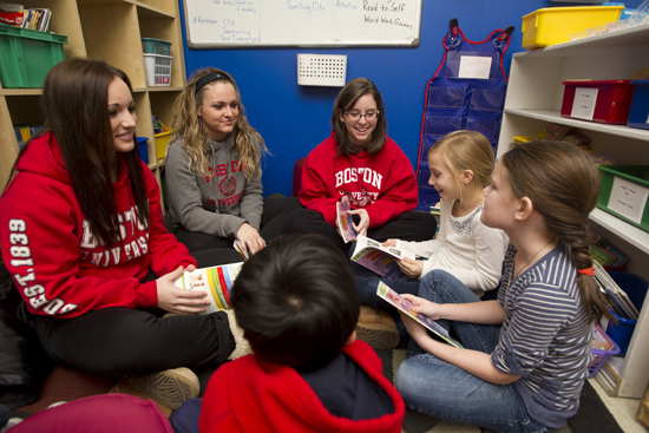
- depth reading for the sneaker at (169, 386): 3.6 feet
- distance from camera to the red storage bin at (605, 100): 4.5 feet
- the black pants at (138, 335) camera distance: 3.5 feet
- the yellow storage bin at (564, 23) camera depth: 5.4 feet
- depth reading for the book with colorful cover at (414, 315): 3.4 feet
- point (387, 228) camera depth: 5.4 feet
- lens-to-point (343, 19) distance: 6.8 feet
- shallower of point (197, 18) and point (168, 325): point (168, 325)
